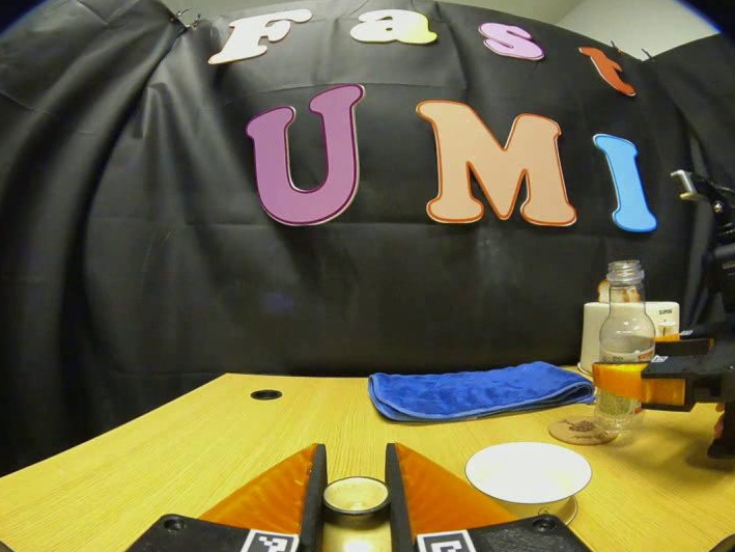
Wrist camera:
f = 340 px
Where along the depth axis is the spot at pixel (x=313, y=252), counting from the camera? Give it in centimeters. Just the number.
67
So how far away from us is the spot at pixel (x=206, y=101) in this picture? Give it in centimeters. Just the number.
67
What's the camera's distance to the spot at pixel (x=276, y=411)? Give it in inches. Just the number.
17
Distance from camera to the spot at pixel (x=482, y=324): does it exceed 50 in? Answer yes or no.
No.
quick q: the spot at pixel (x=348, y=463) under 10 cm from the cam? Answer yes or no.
No.
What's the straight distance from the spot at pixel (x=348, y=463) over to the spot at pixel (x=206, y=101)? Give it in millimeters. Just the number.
909
